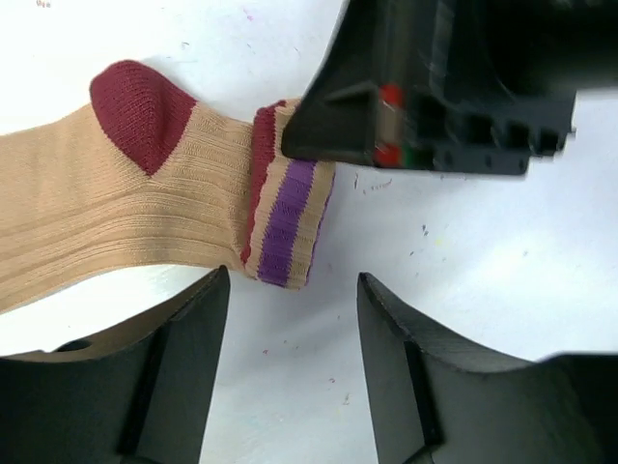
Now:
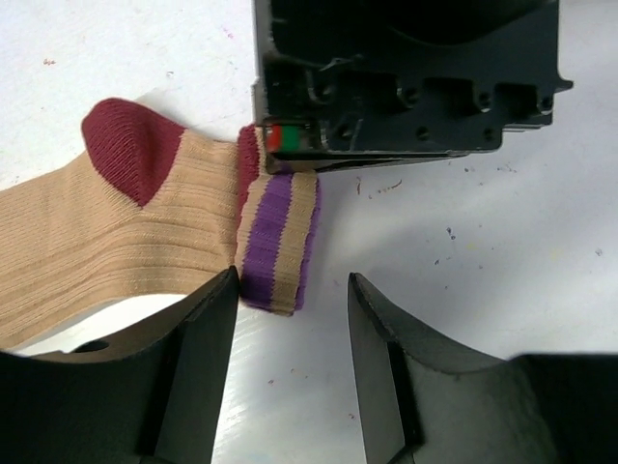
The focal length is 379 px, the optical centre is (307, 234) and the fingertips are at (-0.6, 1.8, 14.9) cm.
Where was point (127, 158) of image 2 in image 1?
[142, 125]
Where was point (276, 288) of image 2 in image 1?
[292, 267]
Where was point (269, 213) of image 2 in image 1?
[290, 197]
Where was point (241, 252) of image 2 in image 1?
[260, 232]
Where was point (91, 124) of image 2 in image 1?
[105, 85]
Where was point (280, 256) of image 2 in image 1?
[298, 238]
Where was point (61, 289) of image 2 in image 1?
[54, 255]
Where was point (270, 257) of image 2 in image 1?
[288, 238]
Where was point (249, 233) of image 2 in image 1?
[269, 214]
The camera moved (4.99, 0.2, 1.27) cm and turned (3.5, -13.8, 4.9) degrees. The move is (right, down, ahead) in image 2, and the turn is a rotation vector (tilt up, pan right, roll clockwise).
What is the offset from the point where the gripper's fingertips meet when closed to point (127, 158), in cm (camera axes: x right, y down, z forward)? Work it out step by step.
Match in image 1: (142, 125)
Lens distortion: small
With the camera's turn undone = (142, 125) rotated by (-3.5, 13.8, -4.9) degrees = (237, 166)
Shift in x = 237 - 127 = 110 px
Pixels from centre = 237 - 307 = -70 px
Depth = (focal length * move right - pixels from centre * move ahead) / shift = (379 * 4.99 - (-70) * 1.27) / 110 = (1891.21 - (-88.9)) / 110 = 1980.11 / 110 = 18.0 cm
Right of the camera = (x - centre x) * depth / focal length = (127 - 307) * 18.0 / 379 = -8.5 cm
Down from the camera = (y - centre y) * depth / focal length = (158 - 234) * 18.0 / 379 = -3.6 cm
From the fingertips = (right, down, depth) - fingertips = (-8.5, -3.6, 18.0) - (-0.6, 1.8, 14.9) = (-7.9, -5.4, 3.1) cm
Between the fingers? no
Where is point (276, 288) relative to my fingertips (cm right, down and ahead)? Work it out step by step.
Match in image 1: (292, 267)
Lens distortion: small
With the camera's turn undone = (292, 267) rotated by (-3.5, 13.8, -4.9) degrees = (389, 289)
Shift in x = 389 - 276 = 113 px
Pixels from centre = 389 - 307 = 82 px
Depth = (focal length * move right - pixels from centre * move ahead) / shift = (379 * 4.99 - 82 * 1.27) / 113 = (1891.21 - 104.14) / 113 = 1787.07 / 113 = 15.8 cm
Right of the camera = (x - centre x) * depth / focal length = (276 - 307) * 15.8 / 379 = -1.3 cm
Down from the camera = (y - centre y) * depth / focal length = (288 - 234) * 15.8 / 379 = 2.3 cm
From the fingertips = (right, down, depth) - fingertips = (-1.3, 2.3, 15.8) - (-0.6, 1.8, 14.9) = (-0.7, 0.5, 0.9) cm
Between the fingers? yes
